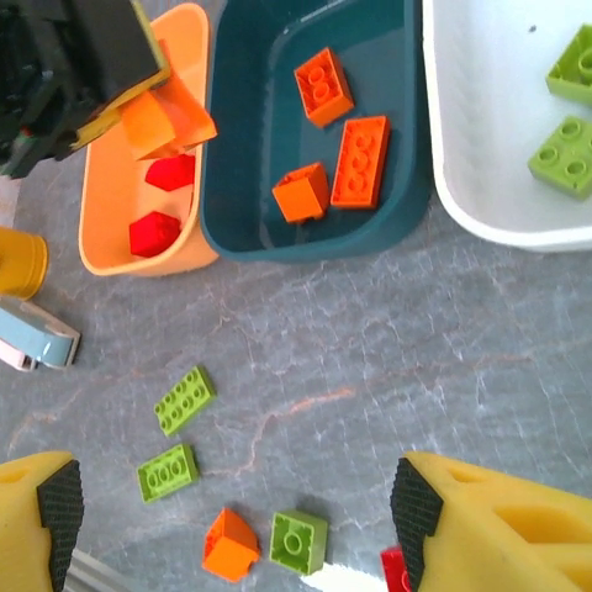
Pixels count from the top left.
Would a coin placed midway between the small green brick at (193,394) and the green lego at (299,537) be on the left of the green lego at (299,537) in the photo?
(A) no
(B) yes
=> (B)
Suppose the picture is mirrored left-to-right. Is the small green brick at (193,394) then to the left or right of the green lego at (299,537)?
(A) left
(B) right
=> (B)
